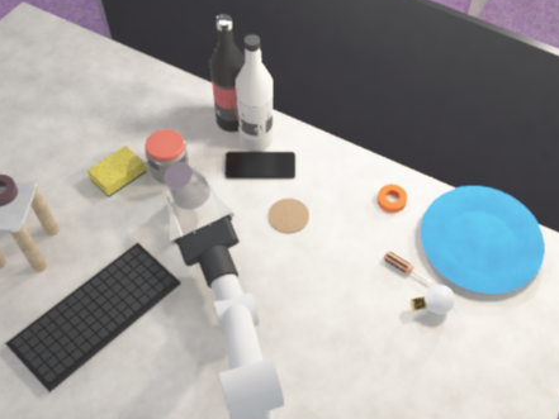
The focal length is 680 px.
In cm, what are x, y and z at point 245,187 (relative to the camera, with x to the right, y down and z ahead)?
(-7.4, -4.8, 151.7)

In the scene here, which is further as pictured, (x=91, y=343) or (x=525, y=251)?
(x=525, y=251)

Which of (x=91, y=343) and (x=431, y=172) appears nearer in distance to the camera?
(x=91, y=343)

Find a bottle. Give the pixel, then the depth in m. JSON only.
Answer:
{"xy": [254, 99], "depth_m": 1.429}

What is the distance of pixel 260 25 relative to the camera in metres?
1.856

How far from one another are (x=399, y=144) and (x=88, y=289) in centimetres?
96.6

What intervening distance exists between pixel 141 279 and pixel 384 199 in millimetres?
531

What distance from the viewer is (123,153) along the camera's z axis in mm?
1521

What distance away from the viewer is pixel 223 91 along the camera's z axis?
1.495 m

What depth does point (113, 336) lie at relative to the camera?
4.306 ft

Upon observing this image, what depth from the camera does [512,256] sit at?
1.412 metres

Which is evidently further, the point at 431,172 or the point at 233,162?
the point at 431,172

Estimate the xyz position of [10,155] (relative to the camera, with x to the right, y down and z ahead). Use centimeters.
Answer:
(-58.3, -12.0, 156.5)

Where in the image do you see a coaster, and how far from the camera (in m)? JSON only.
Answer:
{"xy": [288, 215], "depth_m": 1.471}

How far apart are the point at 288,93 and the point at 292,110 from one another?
7.1 centimetres

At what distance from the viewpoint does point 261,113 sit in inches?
57.82

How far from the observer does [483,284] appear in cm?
136.5

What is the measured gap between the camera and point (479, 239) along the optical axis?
1.435 metres

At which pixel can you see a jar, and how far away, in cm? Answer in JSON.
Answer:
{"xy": [165, 152], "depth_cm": 145.1}

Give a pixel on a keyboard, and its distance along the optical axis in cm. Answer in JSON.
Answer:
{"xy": [91, 315], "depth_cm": 133.1}

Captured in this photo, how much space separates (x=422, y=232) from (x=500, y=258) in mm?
173
